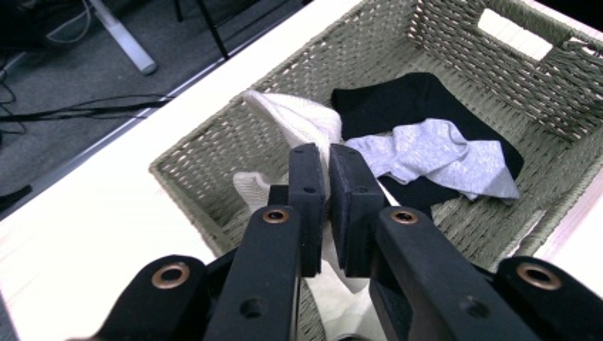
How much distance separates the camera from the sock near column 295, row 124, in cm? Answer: 13.9
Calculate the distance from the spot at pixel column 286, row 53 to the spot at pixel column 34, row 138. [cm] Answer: 133.0
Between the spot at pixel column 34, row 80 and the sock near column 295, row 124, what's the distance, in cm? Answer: 178.0
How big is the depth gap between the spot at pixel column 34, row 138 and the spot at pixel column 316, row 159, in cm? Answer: 114.6
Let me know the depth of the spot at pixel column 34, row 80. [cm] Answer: 138.8
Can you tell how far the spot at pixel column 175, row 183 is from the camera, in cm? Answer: 29.2
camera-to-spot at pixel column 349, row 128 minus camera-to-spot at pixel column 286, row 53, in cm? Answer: -7.6
